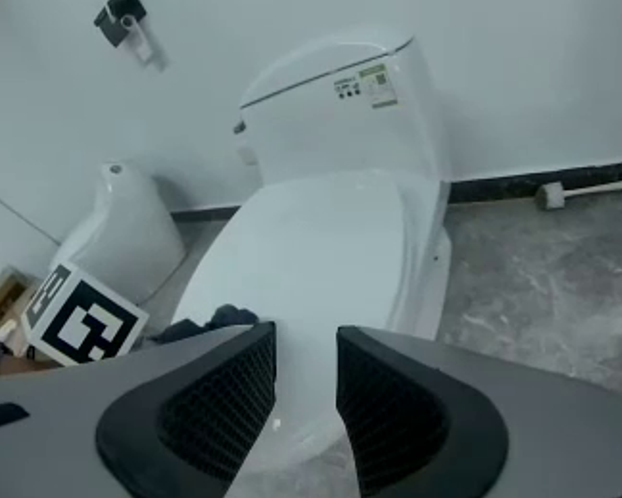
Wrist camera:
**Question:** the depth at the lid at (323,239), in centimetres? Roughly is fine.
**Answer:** Approx. 40 centimetres.

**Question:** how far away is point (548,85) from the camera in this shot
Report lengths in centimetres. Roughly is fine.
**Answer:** Approx. 51 centimetres.

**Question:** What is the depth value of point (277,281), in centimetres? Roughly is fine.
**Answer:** Approx. 39 centimetres.

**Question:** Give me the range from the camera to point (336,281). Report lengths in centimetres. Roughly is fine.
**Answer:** Approx. 35 centimetres.

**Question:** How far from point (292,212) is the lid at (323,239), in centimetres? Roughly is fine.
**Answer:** Approx. 9 centimetres.

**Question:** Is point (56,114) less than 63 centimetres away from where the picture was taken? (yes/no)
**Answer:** No.

